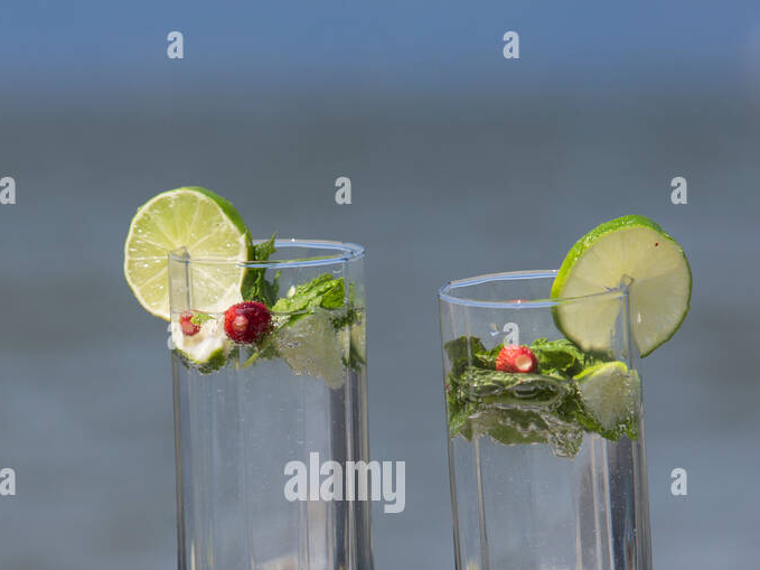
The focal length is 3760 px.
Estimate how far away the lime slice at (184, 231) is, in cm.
126.9
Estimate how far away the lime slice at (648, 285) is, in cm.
119.1
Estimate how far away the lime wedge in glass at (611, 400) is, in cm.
118.6
